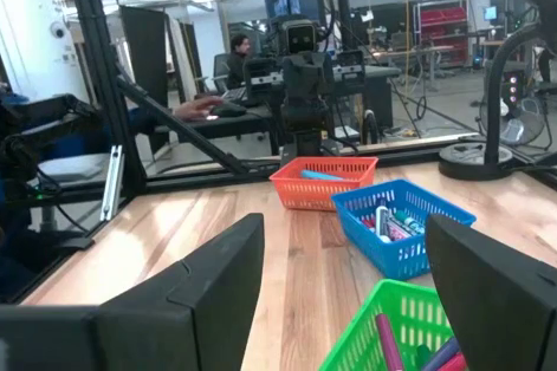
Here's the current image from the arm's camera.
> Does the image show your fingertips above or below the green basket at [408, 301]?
The fingertips appear above the green basket at [408, 301] in the image.
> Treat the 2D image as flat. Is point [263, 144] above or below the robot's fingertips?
In the 2D image, point [263, 144] is above the robot's fingertips.
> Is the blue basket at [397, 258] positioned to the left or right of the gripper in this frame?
The answer is right.
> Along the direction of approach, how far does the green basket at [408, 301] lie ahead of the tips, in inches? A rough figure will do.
Roughly 6 inches.
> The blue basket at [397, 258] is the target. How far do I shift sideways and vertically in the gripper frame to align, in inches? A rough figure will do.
The gripper should go 3 inches to the right and 7 inches down.
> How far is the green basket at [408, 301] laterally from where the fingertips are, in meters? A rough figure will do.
It comes to 0.07 meters to the right.
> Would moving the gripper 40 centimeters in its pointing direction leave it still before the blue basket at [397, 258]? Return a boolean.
false
